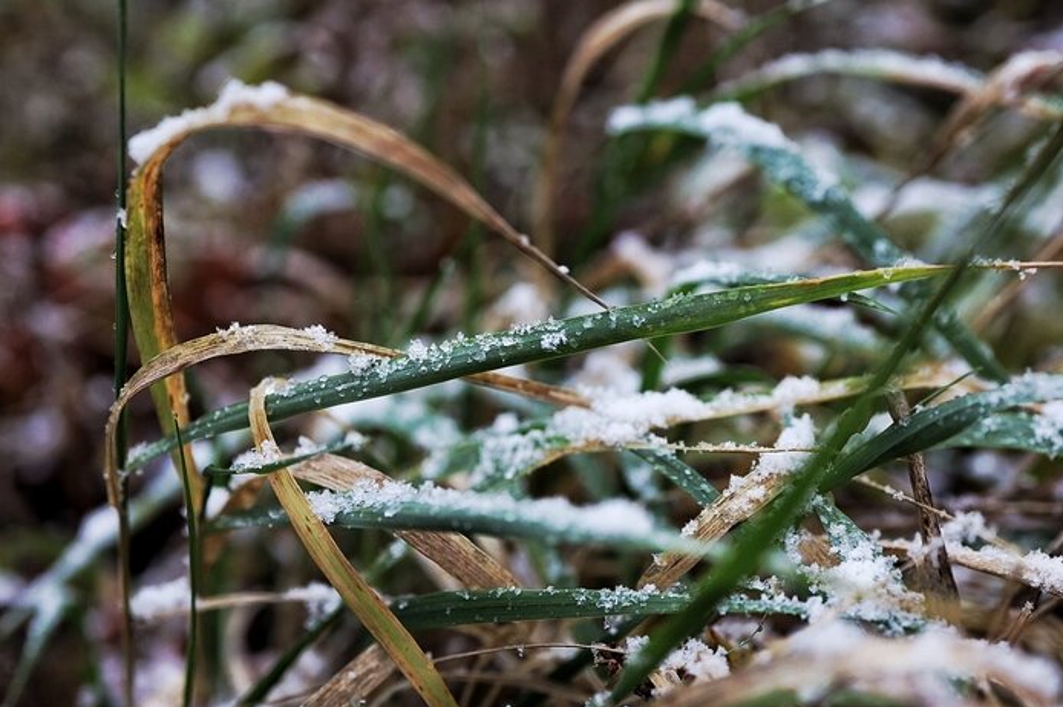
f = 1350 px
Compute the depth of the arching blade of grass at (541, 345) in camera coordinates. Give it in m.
0.207 m
